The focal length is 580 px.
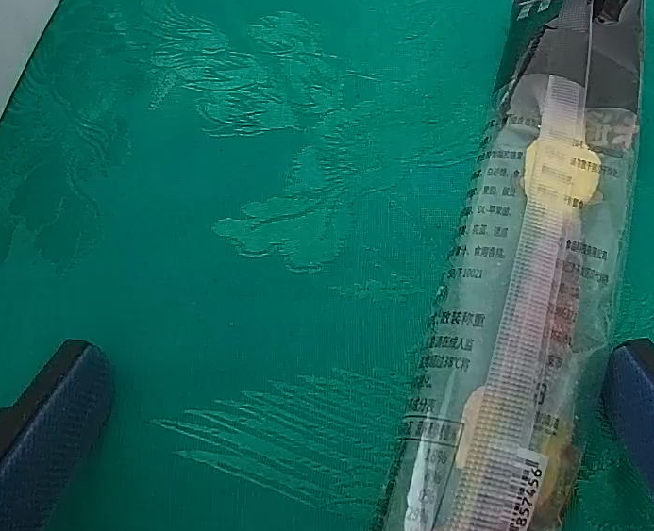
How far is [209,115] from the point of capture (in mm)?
151

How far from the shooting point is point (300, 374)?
119 mm

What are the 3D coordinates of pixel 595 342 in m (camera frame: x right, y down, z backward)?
(0.049, 0.016, -0.099)

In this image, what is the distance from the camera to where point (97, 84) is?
159 mm

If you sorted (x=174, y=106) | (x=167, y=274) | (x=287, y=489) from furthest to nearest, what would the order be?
(x=174, y=106)
(x=167, y=274)
(x=287, y=489)

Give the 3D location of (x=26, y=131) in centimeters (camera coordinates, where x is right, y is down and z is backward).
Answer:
(-8.9, -3.6, -15.2)

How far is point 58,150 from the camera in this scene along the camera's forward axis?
148 mm

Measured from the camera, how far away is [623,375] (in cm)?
10.0

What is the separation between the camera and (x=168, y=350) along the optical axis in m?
0.123

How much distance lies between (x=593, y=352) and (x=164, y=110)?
0.404 feet

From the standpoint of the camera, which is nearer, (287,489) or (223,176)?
(287,489)

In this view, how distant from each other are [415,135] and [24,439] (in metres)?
0.114

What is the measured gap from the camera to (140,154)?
0.146 meters

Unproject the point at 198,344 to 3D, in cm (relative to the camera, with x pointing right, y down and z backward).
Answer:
(-2.7, 1.7, -12.3)

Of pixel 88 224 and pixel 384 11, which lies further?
pixel 384 11

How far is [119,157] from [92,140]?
0.46 inches

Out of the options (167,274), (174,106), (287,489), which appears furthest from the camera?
(174,106)

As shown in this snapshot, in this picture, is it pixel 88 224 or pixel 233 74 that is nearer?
pixel 88 224

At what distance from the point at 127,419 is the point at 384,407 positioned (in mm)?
53

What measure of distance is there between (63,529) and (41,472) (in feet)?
0.094

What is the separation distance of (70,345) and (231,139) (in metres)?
0.068

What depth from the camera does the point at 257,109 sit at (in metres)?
0.151

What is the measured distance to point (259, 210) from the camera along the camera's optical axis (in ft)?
0.449
